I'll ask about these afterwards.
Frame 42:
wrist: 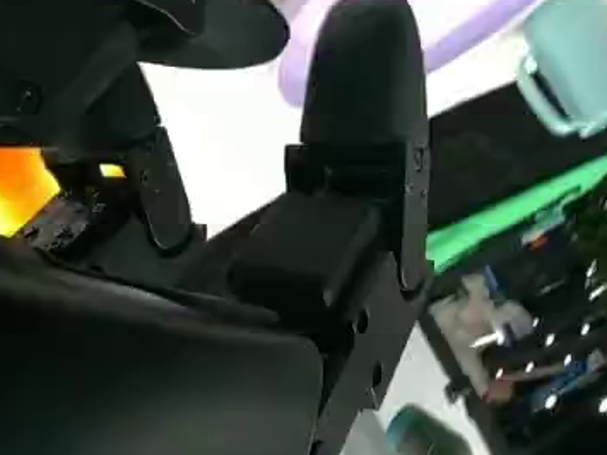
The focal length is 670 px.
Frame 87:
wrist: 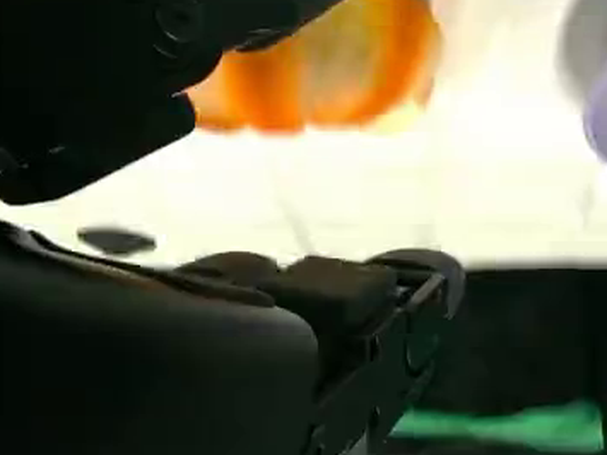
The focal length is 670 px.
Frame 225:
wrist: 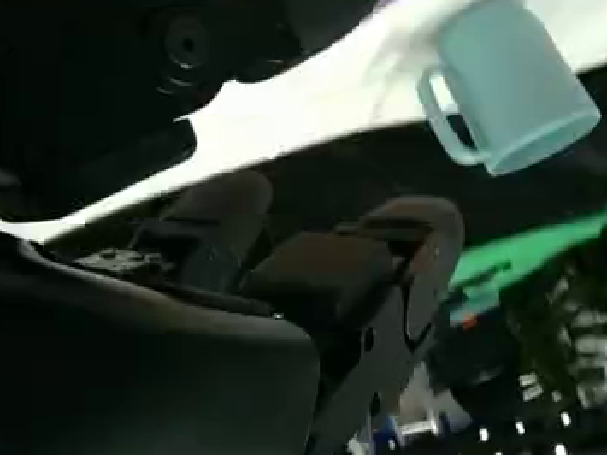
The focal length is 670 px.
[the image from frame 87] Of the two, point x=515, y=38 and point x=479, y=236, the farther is point x=479, y=236.
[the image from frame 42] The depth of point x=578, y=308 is 432 centimetres.
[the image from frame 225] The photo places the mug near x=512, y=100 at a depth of 39 centimetres.
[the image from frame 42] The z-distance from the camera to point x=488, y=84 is 61 centimetres.
